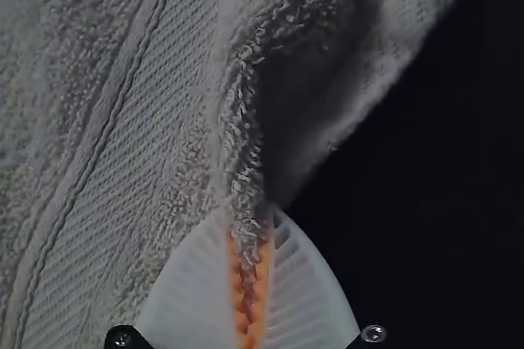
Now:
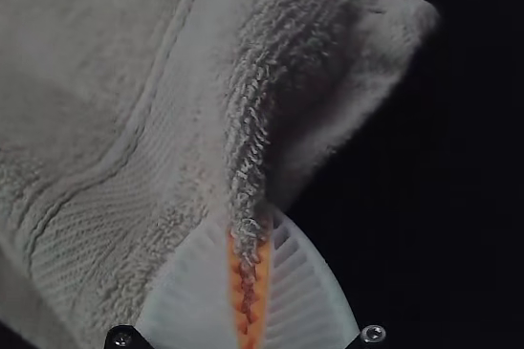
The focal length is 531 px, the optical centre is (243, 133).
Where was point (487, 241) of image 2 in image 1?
out of view
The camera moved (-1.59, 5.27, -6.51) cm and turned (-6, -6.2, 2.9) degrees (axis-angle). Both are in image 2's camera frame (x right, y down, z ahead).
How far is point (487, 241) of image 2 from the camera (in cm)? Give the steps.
Same point in image 1: out of view, so can't triangulate
Depth by eye ≈ 15.4 cm
